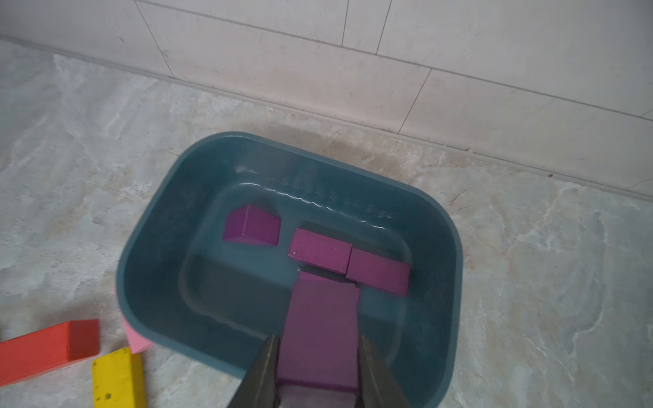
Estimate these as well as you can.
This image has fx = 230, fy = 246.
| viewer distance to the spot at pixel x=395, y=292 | 22.1 cm |
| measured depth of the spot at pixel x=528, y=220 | 26.6 cm |
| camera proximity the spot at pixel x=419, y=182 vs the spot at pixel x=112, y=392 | the spot at pixel x=112, y=392 |
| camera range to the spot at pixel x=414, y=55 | 23.4 cm |
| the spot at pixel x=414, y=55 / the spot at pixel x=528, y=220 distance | 21.7 cm |
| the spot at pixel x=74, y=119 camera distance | 28.7 cm |
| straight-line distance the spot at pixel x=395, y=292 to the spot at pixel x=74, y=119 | 42.8 cm |
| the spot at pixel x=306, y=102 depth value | 31.6 cm |
